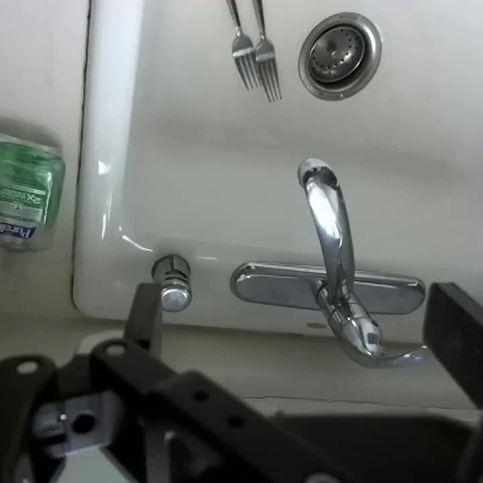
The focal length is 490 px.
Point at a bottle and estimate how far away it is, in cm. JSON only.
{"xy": [27, 163], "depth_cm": 46.5}
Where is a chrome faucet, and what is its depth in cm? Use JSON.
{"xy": [355, 327], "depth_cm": 52.7}
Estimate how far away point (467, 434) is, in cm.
9.1
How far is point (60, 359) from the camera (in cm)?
56.7
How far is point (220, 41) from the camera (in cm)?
62.2
